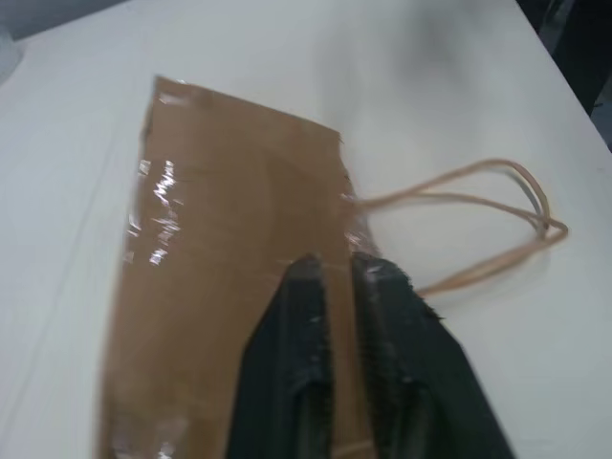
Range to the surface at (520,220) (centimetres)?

18.8

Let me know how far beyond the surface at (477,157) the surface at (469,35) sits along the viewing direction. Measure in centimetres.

6.4

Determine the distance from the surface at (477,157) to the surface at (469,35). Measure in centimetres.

12.5

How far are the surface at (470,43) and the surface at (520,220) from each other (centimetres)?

16.0

